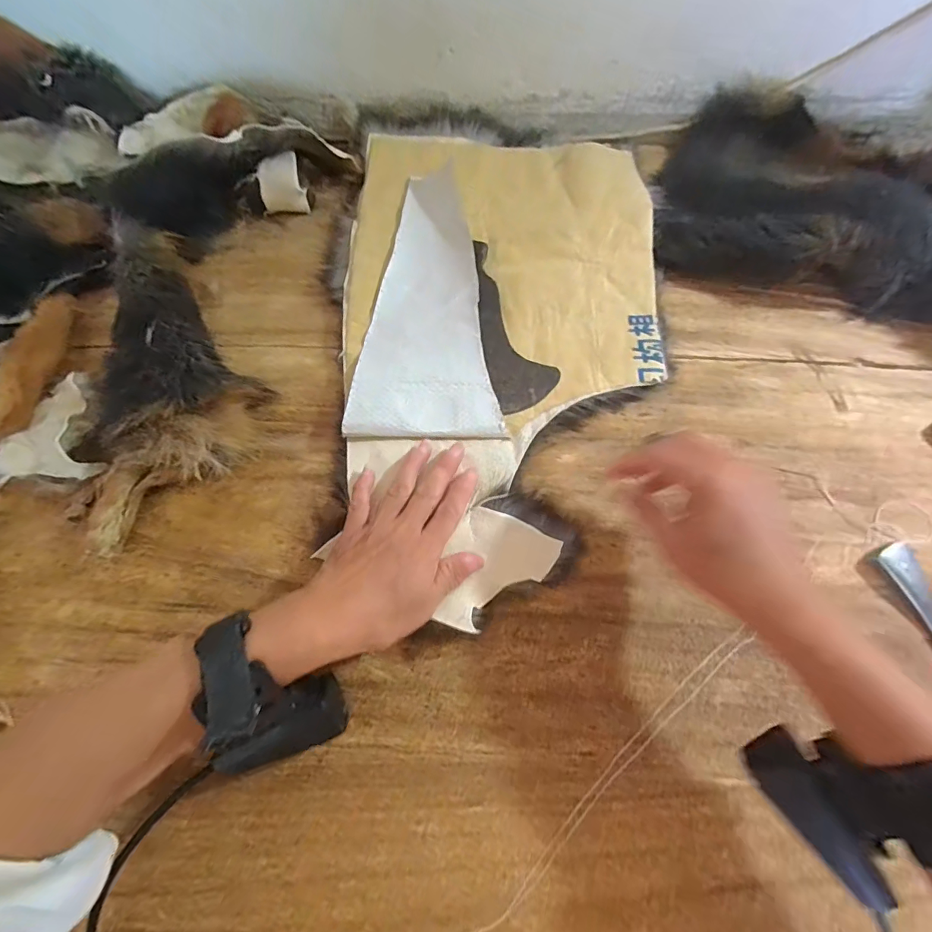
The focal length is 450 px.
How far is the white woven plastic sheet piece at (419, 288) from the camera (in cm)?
39.3
